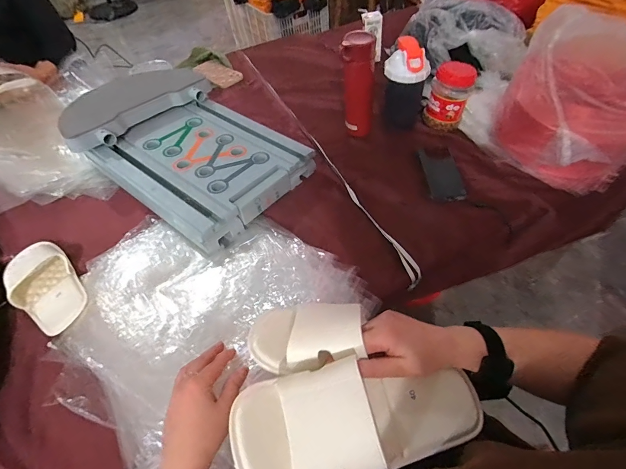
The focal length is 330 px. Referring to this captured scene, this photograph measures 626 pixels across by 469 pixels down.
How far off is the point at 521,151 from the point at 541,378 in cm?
52.7

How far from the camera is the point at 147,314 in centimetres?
54.1

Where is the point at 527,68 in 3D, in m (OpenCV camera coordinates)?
(0.464, -0.361, 0.677)

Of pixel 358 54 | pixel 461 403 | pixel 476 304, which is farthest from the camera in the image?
pixel 476 304

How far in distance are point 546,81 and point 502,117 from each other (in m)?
0.116

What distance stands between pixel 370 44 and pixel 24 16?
3.754ft

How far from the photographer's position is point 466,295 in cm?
130.5

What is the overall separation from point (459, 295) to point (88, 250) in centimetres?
122.0

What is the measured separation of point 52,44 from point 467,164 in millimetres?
1372

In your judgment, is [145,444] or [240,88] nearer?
[145,444]

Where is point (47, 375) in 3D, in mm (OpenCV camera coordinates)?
(-405, 215, 541)

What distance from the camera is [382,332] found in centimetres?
38.1

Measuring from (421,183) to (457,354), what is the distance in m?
0.400

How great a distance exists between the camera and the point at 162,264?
0.603 m

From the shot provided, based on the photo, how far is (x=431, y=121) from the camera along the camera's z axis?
0.855m

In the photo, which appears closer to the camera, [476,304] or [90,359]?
[90,359]

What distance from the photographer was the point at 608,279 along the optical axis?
1.395m

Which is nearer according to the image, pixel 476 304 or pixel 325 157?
pixel 325 157

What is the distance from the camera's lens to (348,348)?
382 mm

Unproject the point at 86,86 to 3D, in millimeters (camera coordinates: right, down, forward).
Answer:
(-657, -435, 998)

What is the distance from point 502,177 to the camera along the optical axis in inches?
28.42

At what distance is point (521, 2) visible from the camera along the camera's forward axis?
1.171m

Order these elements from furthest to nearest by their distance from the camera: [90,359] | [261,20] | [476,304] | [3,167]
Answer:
[261,20]
[476,304]
[3,167]
[90,359]
